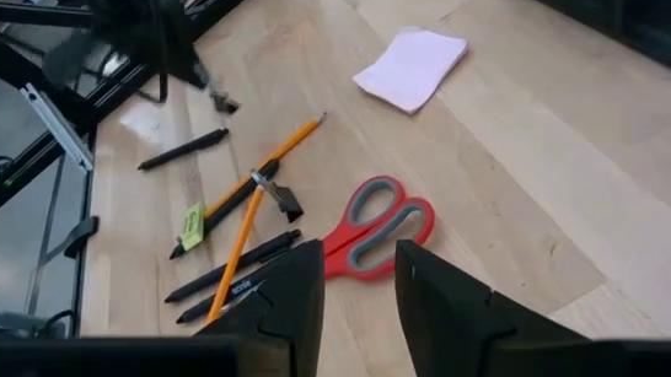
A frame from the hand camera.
### Need depth of the surface at x=460, y=267 from the camera. A rough figure will do.
0.25 meters

### How far from the camera would you say the surface at x=628, y=321 is? A rough figure will do.
0.20 meters

### The surface at x=386, y=301 is how far from the camera? A rough figure will do.
0.26 meters

### Tell me the distance from the viewpoint to the surface at x=234, y=79. A rough figure will do.
0.48 meters

### Less than 0.1 meters between the lens and the surface at x=473, y=254?
no

### Which has more distance from the camera: the surface at x=379, y=17 or the surface at x=470, y=176?
the surface at x=379, y=17

### Please give distance of the surface at x=386, y=301 from the surface at x=470, y=176. A rough figure will do.
0.10 meters

